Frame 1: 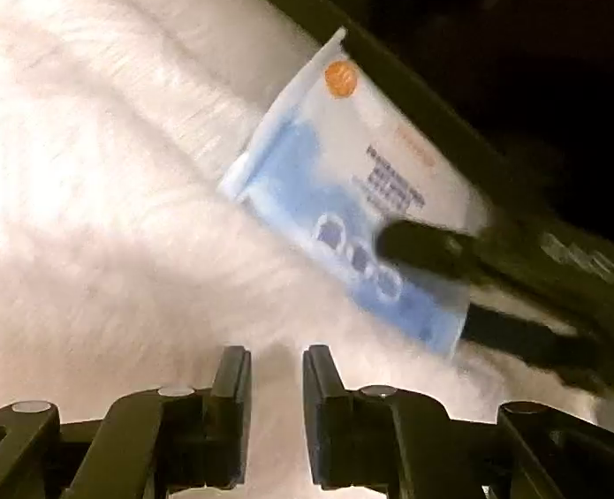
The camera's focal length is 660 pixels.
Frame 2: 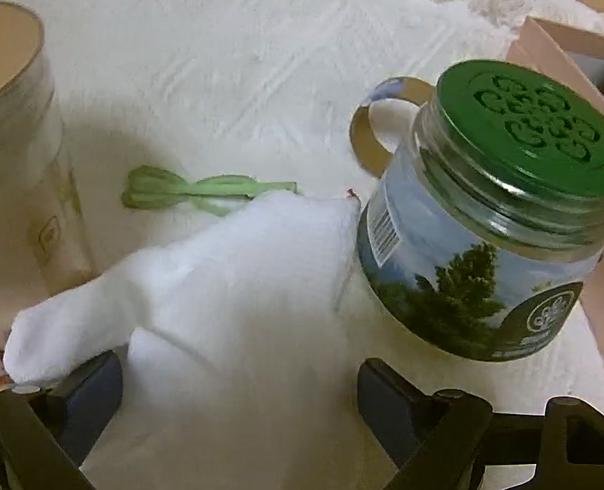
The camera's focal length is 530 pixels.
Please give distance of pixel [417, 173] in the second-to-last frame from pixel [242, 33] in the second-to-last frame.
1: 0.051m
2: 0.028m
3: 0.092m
3
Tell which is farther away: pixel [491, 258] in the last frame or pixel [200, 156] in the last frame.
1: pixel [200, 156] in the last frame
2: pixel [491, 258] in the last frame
1
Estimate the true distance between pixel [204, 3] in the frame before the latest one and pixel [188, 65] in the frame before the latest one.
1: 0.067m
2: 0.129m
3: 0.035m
3
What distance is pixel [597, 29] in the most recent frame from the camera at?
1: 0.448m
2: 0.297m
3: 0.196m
2
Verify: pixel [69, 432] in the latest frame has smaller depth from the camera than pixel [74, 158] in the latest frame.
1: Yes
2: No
1
